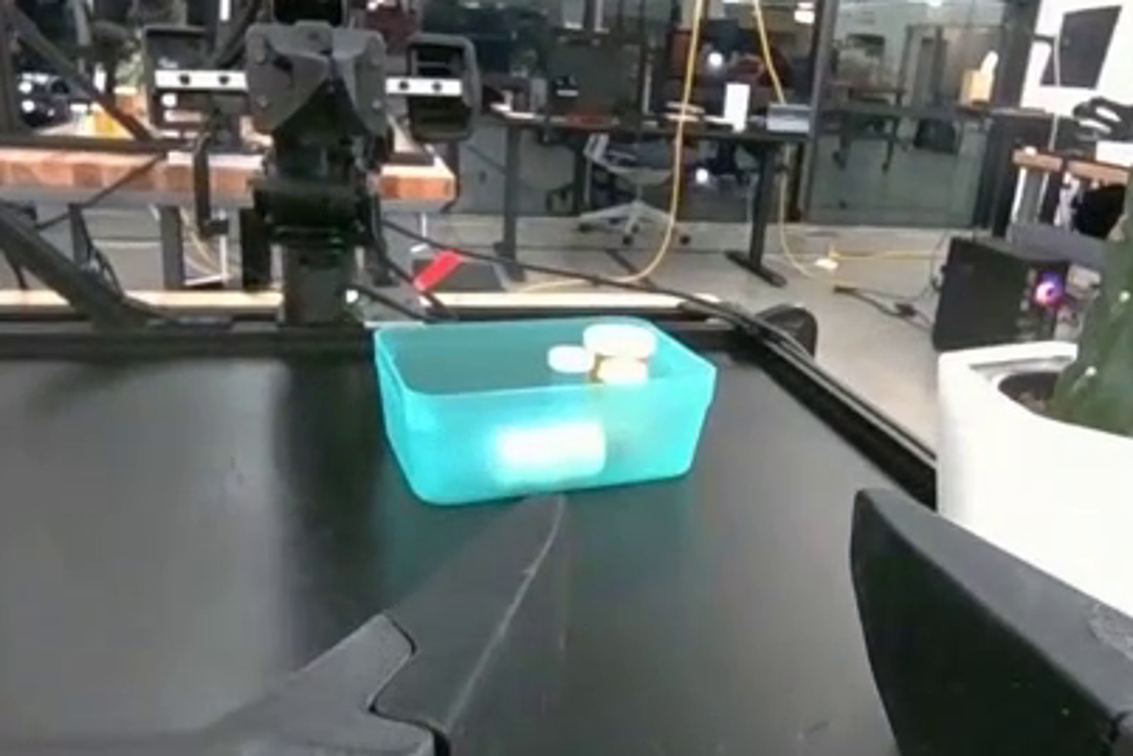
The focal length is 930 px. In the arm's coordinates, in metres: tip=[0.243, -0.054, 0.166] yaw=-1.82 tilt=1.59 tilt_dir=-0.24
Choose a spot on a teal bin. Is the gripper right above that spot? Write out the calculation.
Teal bin: at (508, 430)
Spot straight below the gripper: below the picture
Gap right in the picture ≈ -0.070 m
Gap up in the picture ≈ 0.359 m
Picture right, in the arm's axes = (cos(yaw), sin(yaw)) = (cos(-1.82), sin(-1.82)) = (-0.247, -0.969)
Picture up, in the arm's axes = (-sin(yaw), cos(yaw)) = (0.969, -0.247)
Move = gap right × picture right + gap up × picture up = -0.070 × (-0.247, -0.969) + 0.359 × (0.969, -0.247) = (0.365, -0.021) m
New position = tip + move = (0.243, -0.054) + (0.365, -0.021) = (0.608, -0.075) m
Length of the move = √(0.365² + (-0.021)²) = 0.366 m
Lined up (within 0.02 m)? 0.366 ≥ 0.02, so no
